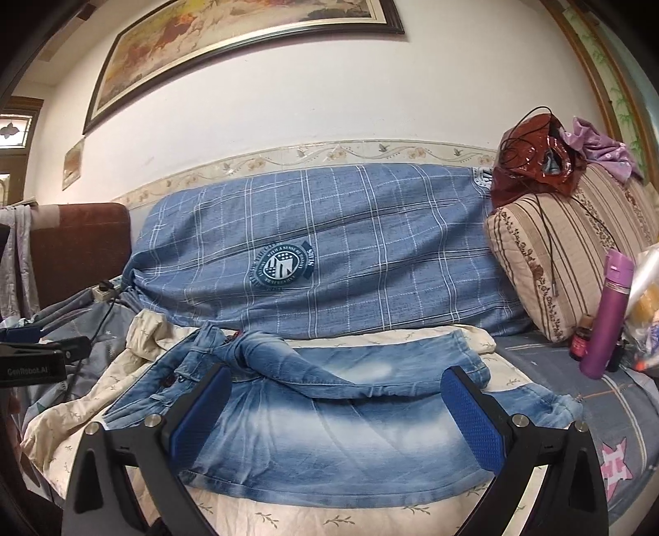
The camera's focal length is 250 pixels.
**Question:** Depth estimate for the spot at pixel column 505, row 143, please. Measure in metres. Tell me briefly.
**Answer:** Somewhere near 0.463 m.

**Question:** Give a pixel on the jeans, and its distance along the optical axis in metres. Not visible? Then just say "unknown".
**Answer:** column 330, row 421, 0.291 m

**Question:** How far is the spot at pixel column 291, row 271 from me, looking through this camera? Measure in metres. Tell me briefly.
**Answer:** Roughly 0.571 m.

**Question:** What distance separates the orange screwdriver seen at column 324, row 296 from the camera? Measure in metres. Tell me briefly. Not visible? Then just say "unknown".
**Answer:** unknown

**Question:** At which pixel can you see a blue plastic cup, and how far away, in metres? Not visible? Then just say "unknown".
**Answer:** unknown

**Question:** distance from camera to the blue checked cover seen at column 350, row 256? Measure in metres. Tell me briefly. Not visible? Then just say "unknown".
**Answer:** The camera is 0.580 m from the blue checked cover seen at column 350, row 256.

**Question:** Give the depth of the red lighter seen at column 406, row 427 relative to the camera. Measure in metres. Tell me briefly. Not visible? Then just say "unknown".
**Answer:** unknown

